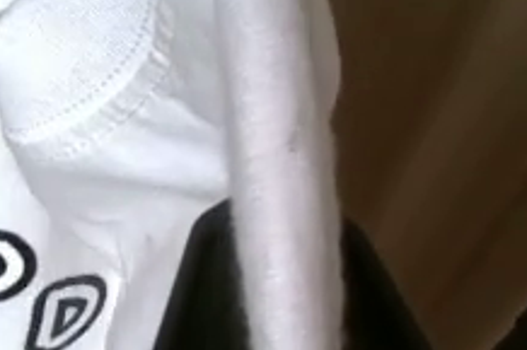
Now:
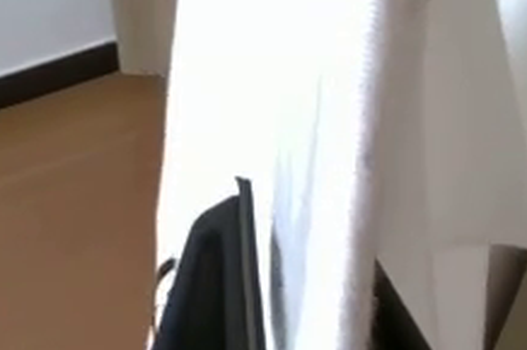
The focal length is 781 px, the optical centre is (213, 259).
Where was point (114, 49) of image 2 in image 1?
out of view
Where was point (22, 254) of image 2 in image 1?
out of view
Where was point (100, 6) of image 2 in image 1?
out of view
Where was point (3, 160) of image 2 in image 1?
out of view
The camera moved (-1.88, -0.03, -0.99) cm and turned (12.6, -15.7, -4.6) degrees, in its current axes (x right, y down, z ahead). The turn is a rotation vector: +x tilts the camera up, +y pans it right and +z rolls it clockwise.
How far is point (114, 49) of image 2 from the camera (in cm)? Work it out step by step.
In image 1: out of view, so can't triangulate
Depth by eye ≈ 199.1 cm
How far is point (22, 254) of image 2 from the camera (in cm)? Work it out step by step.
In image 1: out of view, so can't triangulate
Depth by eye ≈ 165.5 cm
